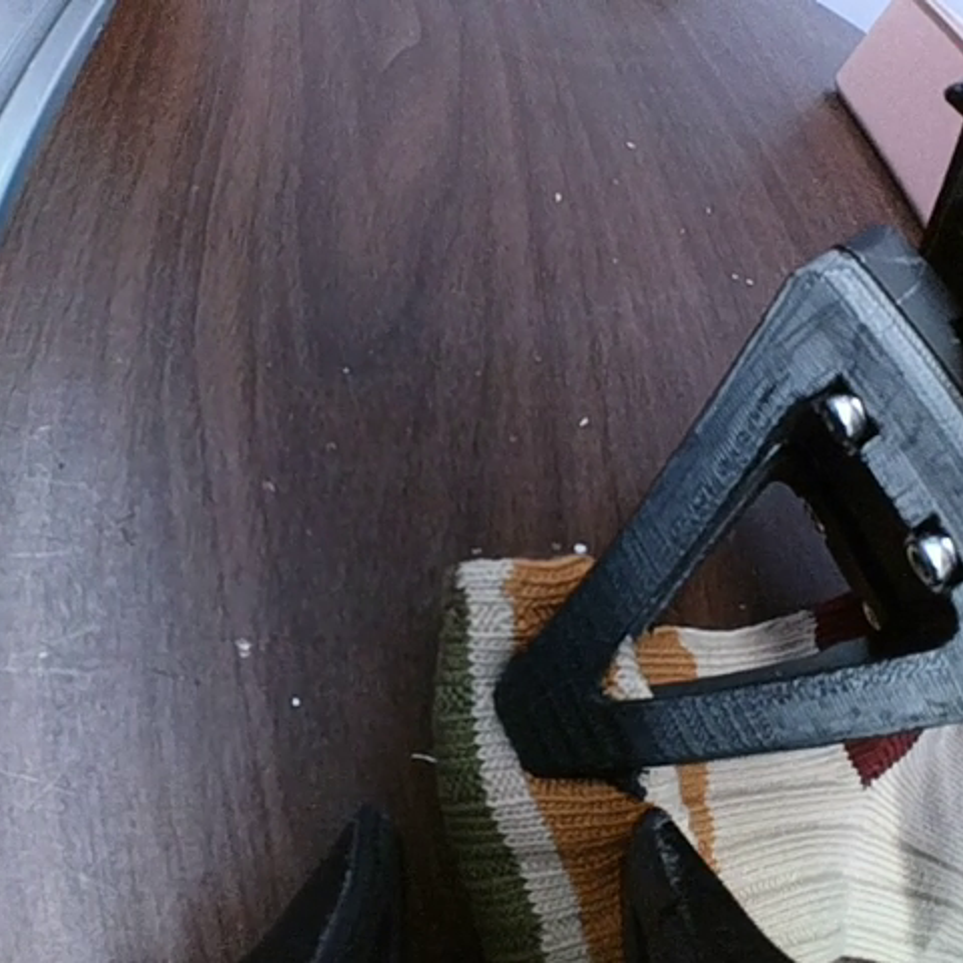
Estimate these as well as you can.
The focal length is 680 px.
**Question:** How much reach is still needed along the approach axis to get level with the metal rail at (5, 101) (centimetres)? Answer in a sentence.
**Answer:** The metal rail at (5, 101) lies ahead of the gripper tips, along the gripper axis, by 8.5 cm.

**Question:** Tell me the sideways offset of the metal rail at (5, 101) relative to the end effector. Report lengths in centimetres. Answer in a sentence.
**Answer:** The arm's lateral step to align the jaws with the metal rail at (5, 101) is 12.5 cm to the left.

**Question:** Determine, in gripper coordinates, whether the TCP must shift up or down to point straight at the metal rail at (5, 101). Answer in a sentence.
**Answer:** To aim directly at the metal rail at (5, 101), the end effector must shift, in its own frame, up.

